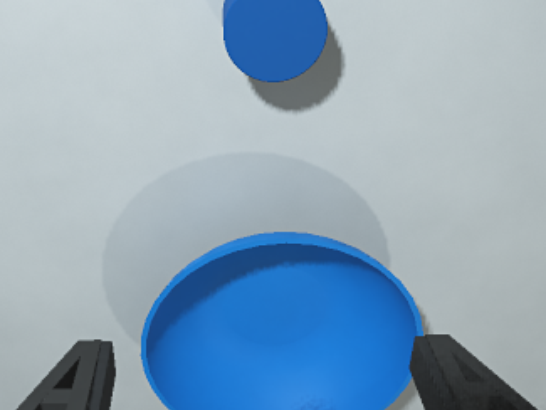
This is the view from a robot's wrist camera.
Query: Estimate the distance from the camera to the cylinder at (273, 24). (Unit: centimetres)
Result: Roughly 26.5 centimetres.
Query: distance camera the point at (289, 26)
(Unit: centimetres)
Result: About 26.6 centimetres.
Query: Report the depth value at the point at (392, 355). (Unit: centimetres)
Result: The point at (392, 355) sits about 37.4 centimetres away.
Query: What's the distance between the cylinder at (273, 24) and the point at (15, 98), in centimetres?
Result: It's about 13.5 centimetres.
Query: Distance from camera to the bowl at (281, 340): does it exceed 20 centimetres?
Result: Yes.
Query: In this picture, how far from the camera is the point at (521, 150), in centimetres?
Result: The camera is 34.3 centimetres from the point at (521, 150).
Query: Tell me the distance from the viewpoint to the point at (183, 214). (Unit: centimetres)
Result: It's about 34.7 centimetres away.
